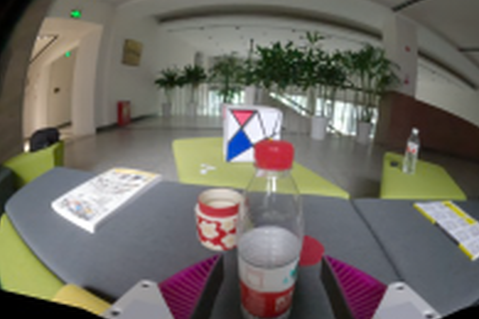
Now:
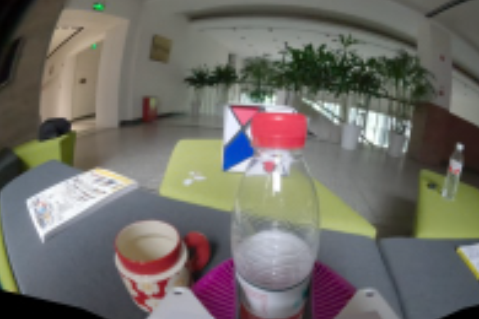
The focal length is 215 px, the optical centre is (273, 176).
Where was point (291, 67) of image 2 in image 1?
[259, 65]
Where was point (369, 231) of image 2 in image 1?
[343, 195]
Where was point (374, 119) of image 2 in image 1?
[341, 109]
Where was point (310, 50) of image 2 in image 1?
[278, 48]
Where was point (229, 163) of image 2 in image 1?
[232, 155]
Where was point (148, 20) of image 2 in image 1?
[120, 25]
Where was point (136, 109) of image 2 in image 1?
[111, 114]
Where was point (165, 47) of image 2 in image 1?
[136, 51]
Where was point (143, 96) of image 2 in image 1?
[117, 101]
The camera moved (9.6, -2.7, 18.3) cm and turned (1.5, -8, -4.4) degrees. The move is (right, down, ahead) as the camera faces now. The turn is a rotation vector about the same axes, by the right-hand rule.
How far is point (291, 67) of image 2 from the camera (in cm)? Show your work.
In image 1: (259, 65)
Lens distortion: too large to triangulate
Depth by eye ≈ 306.9 cm
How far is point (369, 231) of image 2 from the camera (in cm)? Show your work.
In image 1: (343, 195)
Lens distortion: too large to triangulate
Depth by eye ≈ 44.2 cm
